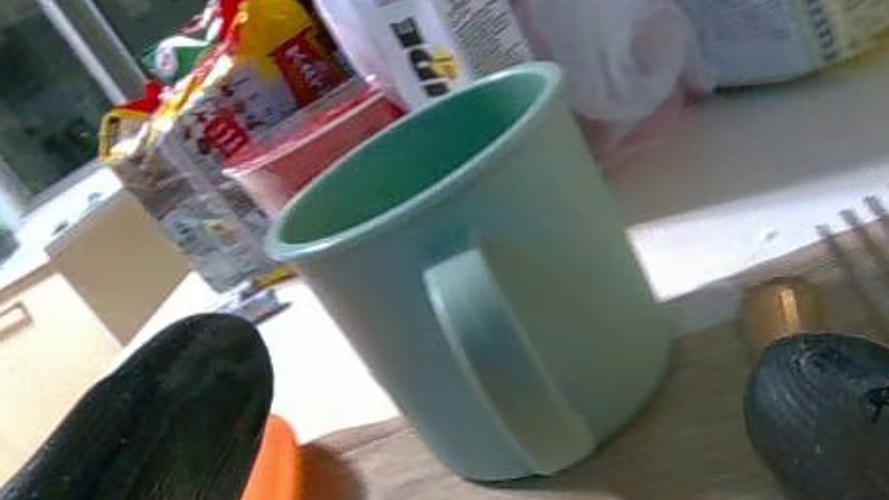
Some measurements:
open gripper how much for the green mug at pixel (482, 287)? 0.073 m
